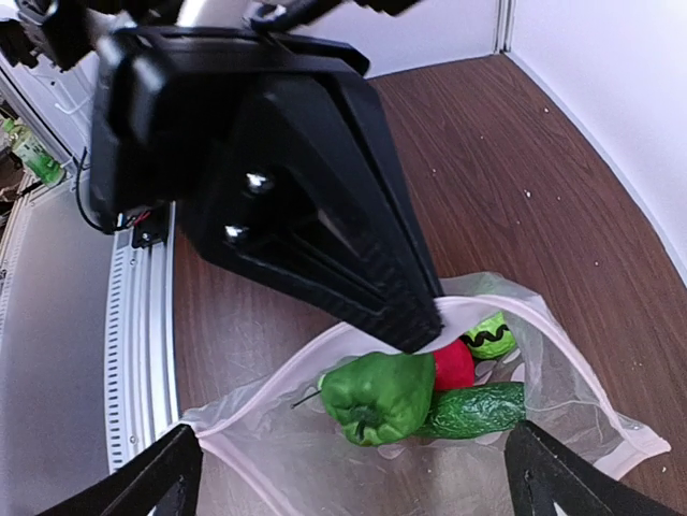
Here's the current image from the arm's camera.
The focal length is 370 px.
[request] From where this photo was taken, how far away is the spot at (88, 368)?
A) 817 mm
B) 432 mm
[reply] B
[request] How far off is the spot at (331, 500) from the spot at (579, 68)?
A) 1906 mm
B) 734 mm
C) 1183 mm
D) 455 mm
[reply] B
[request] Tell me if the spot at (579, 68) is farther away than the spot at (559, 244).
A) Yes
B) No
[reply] A
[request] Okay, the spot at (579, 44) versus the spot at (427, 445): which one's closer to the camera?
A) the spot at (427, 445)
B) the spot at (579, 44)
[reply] A
